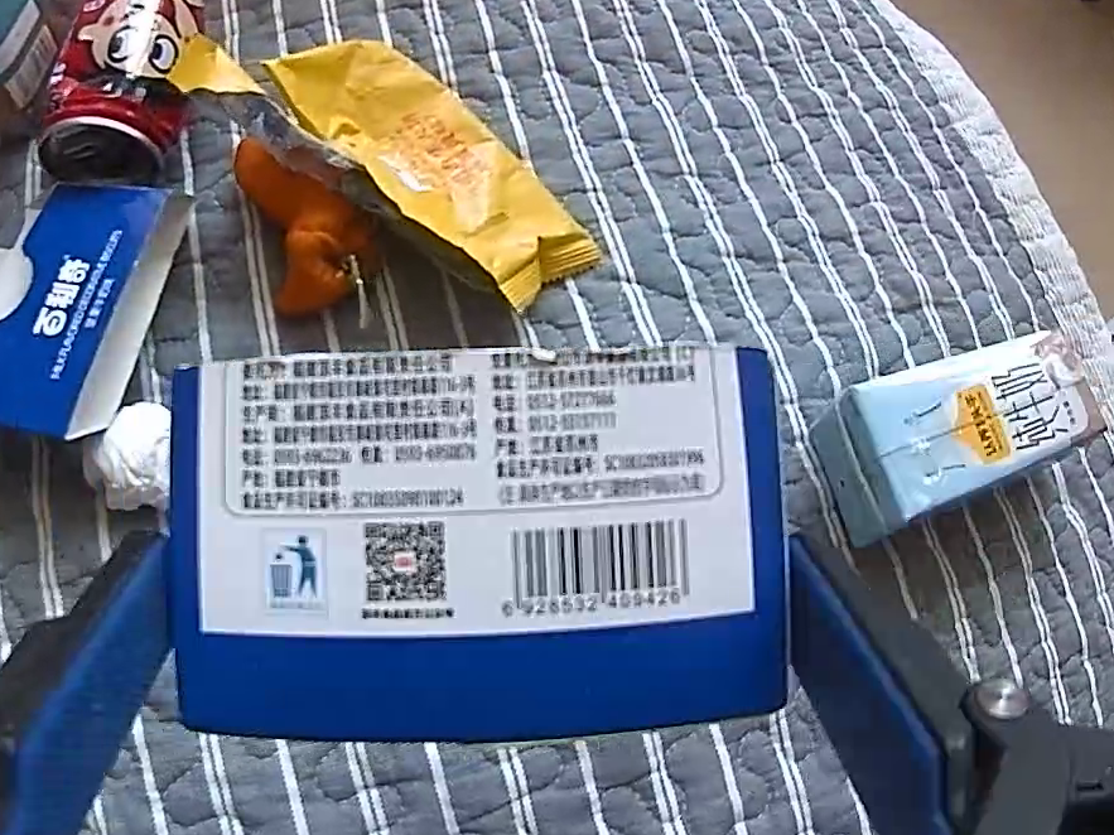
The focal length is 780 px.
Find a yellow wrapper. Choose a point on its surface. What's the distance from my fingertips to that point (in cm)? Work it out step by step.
Where the fingertips would meet: pixel (471, 533), depth ~ 13.1 cm
Yellow wrapper: pixel (363, 99), depth ~ 26.5 cm
Ahead = object depth - fingertip depth = 26.5 - 13.1 = 13.4 cm
Right of the fingertips ~ -3.8 cm
Down from the fingertips ~ -11.7 cm
Straight-line distance = sqrt(ahead**2 + right**2 + down**2) = sqrt(13.4**2 + (-3.8)**2 + (-11.7)**2) = 18.2 cm
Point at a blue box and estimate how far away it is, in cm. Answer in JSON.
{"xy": [517, 543], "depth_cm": 10.4}
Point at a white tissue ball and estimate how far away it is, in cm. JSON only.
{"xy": [131, 457], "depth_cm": 21.2}
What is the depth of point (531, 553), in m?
0.103
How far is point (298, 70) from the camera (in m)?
0.247
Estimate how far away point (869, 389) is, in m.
0.228
